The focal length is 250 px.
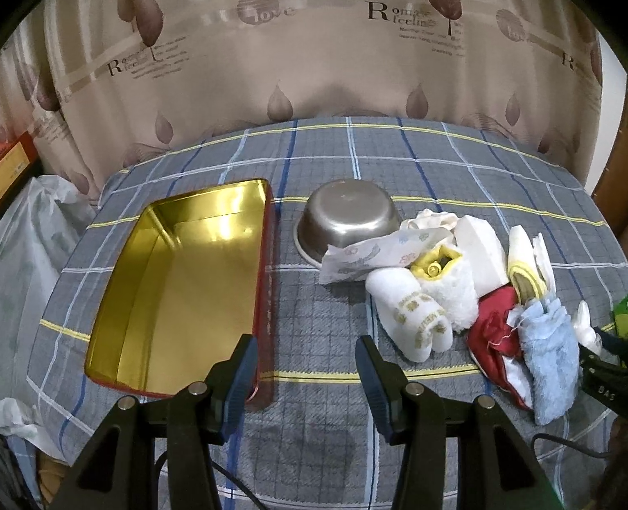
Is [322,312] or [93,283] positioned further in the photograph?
[93,283]

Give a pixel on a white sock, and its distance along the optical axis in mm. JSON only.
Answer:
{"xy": [412, 317], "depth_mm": 145}

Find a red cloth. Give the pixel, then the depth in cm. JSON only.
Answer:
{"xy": [493, 325], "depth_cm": 15.2}

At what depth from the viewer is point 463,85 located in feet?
1.21

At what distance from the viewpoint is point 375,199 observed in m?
0.25

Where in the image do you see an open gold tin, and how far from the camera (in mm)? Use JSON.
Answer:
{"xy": [179, 285], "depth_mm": 250}

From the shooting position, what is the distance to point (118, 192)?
1.393 ft

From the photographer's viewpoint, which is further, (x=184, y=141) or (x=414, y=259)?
(x=184, y=141)

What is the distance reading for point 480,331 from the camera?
0.551ft

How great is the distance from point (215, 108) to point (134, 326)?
1.474 feet

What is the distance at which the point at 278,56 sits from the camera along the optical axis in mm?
359

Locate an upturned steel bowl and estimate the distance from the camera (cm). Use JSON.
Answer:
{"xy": [346, 223], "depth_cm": 23.4}

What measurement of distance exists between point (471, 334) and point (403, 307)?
0.282ft

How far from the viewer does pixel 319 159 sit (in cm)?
38.5

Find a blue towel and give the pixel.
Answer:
(549, 353)

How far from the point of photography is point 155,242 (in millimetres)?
292

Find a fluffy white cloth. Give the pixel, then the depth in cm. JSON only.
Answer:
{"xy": [452, 292], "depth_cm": 17.2}

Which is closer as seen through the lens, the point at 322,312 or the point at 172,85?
the point at 322,312

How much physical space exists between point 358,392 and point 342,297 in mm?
87

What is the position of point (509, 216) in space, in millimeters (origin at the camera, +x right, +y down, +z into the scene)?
(284, -62, 282)

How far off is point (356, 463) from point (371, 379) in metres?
0.11

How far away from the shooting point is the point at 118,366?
0.607ft

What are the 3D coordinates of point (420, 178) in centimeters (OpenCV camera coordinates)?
(15.9, -11.6, 34.0)
